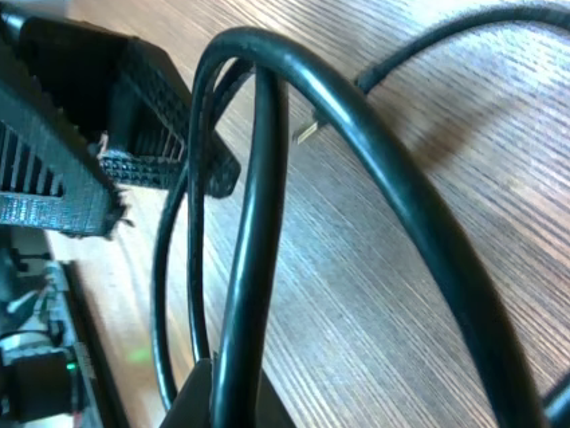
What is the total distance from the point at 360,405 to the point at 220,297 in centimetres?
11.9

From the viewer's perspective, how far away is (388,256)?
20.6cm

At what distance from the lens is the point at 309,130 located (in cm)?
24.2

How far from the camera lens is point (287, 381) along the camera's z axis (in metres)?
0.25

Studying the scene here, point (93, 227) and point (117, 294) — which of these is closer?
point (93, 227)

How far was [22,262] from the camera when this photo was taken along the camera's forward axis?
2.19m

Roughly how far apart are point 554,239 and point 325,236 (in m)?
0.10

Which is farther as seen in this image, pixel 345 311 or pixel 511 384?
pixel 345 311

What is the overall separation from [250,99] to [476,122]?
0.14 meters

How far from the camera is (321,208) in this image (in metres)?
0.23

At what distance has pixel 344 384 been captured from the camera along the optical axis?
0.724 ft

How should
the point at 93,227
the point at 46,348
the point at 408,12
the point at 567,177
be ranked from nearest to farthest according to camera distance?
the point at 93,227
the point at 567,177
the point at 408,12
the point at 46,348

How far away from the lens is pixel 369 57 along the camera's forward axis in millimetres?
217

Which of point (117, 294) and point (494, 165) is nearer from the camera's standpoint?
point (494, 165)

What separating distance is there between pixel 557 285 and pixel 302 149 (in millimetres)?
133

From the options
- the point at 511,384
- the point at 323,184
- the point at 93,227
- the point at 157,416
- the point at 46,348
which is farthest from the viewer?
the point at 46,348

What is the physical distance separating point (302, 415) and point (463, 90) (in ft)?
0.59

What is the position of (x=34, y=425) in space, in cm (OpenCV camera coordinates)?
(-22.8, 19.3, 36.6)

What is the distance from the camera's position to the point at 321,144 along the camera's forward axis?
23.6 centimetres

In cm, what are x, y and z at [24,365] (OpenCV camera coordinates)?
(-24.7, 14.4, 38.2)

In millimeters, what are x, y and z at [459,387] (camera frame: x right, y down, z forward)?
(69, 69, 182)

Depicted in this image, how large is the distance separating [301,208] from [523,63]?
0.392 ft

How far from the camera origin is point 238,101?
287mm
